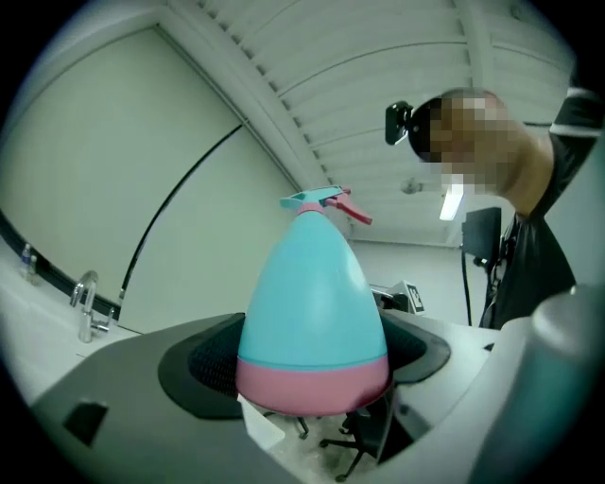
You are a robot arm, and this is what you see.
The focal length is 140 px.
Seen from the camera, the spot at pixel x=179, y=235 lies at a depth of 92.9 cm.
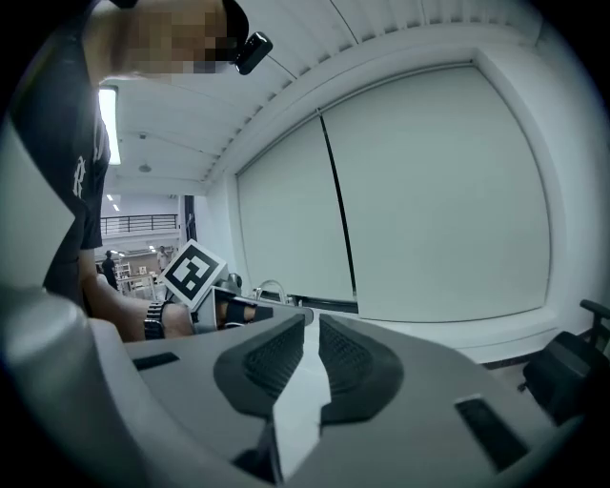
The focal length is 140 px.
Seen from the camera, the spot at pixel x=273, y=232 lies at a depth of 184.7 cm.
